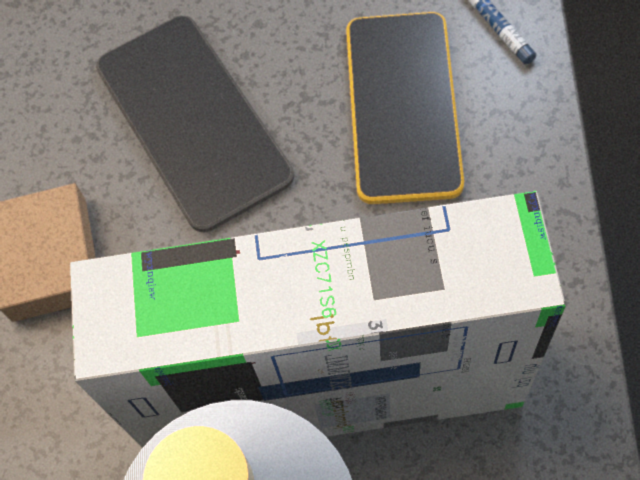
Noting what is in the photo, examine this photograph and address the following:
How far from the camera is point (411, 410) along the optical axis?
57.8 cm

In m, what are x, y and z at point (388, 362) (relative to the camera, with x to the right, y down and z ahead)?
(0.033, 0.059, 0.490)

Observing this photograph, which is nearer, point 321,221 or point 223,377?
point 223,377

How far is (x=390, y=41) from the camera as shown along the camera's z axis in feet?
2.33

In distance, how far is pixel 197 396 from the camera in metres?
0.50

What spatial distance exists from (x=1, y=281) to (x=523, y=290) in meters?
0.34

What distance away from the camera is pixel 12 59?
73.4cm

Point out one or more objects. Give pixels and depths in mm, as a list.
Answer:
- phone (194, 123): 692 mm

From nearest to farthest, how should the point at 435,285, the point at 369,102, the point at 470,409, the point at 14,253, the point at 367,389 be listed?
the point at 435,285, the point at 367,389, the point at 470,409, the point at 14,253, the point at 369,102

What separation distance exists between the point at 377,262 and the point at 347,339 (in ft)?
0.13

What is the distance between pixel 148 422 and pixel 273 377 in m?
0.08

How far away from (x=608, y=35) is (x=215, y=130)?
1.31 meters

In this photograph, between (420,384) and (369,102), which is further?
(369,102)

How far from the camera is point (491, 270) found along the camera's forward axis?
45.9 cm

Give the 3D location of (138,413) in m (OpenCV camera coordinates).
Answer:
(-0.090, 0.086, 0.510)

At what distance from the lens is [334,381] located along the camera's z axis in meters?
0.51

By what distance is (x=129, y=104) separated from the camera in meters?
0.70

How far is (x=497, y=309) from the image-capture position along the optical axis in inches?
17.78
